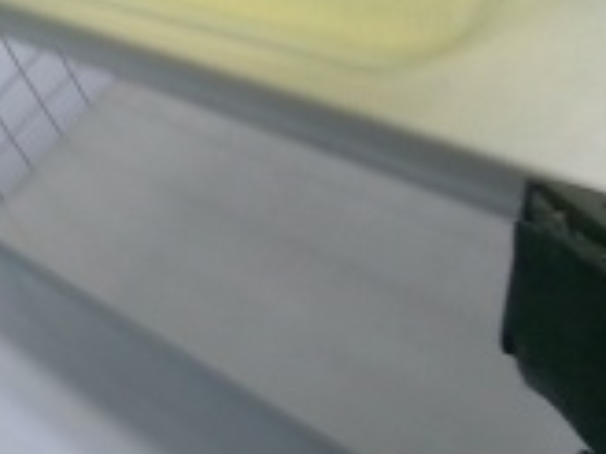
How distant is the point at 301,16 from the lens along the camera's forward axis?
0.517 feet

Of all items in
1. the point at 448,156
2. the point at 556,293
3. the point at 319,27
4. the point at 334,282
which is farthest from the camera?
the point at 334,282

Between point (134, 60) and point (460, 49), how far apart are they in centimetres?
6.7

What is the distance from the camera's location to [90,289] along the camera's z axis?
1.202 ft

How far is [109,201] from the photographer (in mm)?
396

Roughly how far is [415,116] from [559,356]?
2.14 inches

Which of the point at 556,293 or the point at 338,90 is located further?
the point at 338,90

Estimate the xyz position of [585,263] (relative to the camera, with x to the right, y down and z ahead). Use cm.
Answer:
(2.8, 0.4, 8.8)

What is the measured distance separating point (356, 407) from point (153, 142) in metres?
0.180

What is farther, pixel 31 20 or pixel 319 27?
pixel 31 20

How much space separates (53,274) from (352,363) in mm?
151

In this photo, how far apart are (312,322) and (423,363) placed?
0.046 m

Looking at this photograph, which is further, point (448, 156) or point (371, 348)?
point (371, 348)

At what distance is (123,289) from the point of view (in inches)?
14.28

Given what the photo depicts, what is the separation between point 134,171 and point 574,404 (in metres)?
0.334

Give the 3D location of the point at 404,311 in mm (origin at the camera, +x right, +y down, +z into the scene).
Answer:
(38, 33, 331)

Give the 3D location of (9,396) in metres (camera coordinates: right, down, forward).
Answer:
(-0.135, 0.079, 0.357)

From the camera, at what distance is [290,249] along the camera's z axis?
35.9 centimetres

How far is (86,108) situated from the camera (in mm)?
442

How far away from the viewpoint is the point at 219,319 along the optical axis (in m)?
0.345

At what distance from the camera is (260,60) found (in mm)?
153

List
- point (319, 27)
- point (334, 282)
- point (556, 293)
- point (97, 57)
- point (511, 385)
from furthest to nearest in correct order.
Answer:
point (334, 282), point (511, 385), point (97, 57), point (319, 27), point (556, 293)

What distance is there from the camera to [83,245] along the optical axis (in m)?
0.383
